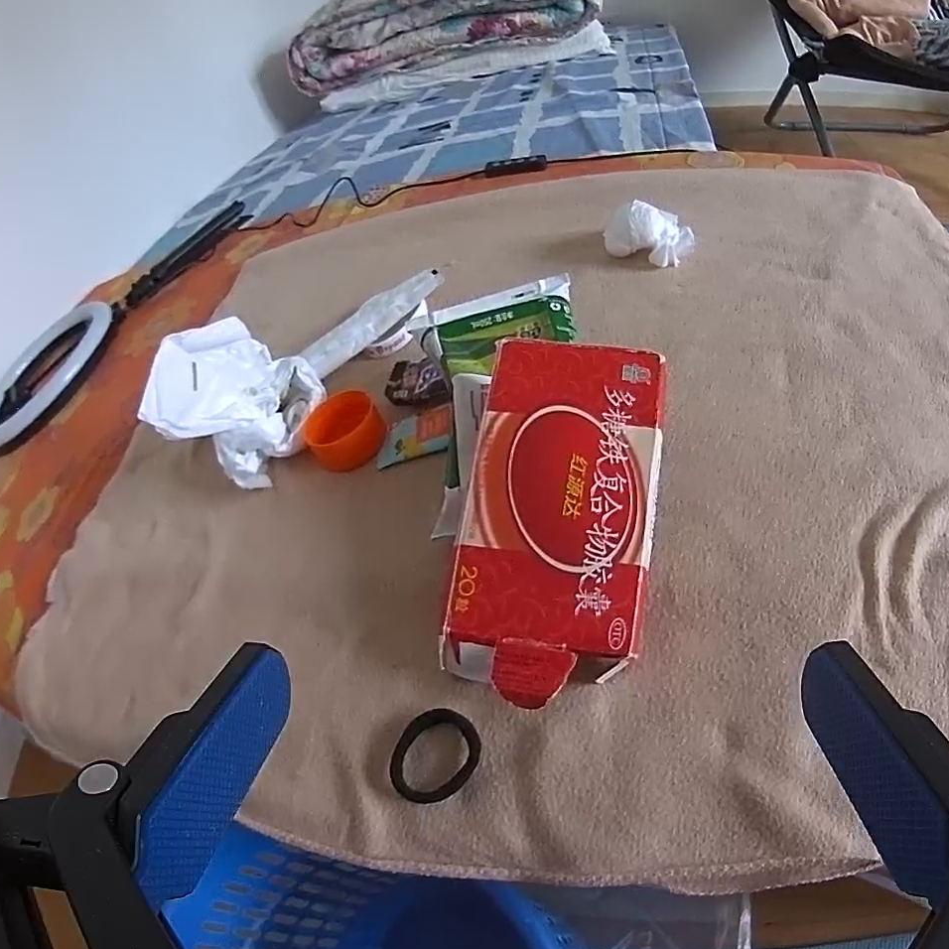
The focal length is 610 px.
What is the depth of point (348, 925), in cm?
34.3
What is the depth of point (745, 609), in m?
0.236
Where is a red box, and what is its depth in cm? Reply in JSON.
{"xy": [560, 495], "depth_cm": 24.1}
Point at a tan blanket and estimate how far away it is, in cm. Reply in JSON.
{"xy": [858, 456], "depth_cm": 27.2}
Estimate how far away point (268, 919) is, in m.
0.288
